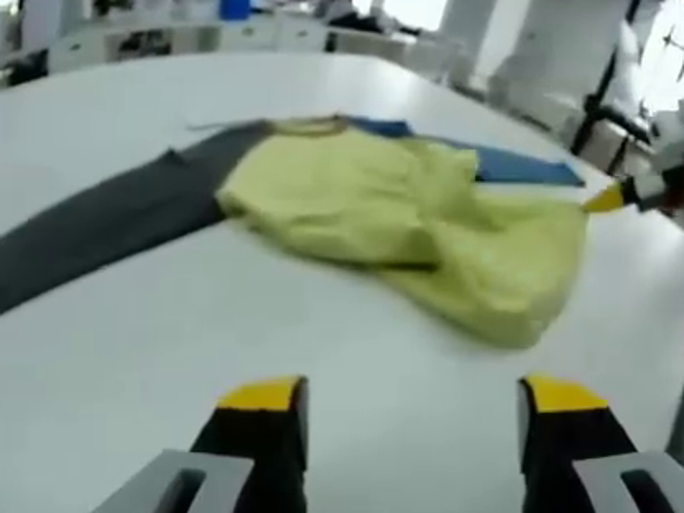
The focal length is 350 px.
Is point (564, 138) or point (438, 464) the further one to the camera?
point (564, 138)

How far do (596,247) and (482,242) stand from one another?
18.9 cm

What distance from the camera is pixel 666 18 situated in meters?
2.04

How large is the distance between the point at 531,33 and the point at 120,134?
523.7cm

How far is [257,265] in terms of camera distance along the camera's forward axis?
247 mm

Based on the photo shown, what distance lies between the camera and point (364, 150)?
1.375ft

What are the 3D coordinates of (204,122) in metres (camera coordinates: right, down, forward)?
(-0.197, -0.177, 0.433)

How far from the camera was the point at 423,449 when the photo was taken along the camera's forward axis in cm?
15.8

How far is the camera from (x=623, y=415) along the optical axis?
16.8cm

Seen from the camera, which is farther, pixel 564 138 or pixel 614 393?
pixel 564 138

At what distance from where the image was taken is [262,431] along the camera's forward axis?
0.08 metres

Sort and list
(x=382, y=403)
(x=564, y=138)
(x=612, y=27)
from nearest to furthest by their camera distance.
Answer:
1. (x=382, y=403)
2. (x=564, y=138)
3. (x=612, y=27)

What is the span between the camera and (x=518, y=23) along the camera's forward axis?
3315 mm

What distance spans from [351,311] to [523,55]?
5227mm

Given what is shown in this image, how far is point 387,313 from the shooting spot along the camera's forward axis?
0.756 ft

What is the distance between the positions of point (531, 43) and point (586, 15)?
941 mm

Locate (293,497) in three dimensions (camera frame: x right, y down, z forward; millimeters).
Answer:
(-16, 62, 74)

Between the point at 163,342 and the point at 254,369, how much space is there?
59 mm

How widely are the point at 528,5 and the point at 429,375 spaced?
16.447 feet

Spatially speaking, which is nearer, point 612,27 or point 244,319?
point 244,319

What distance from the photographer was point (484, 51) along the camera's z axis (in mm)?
3434

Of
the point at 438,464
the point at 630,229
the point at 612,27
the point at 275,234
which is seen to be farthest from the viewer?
the point at 612,27

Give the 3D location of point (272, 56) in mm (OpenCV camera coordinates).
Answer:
(-222, -554, 866)
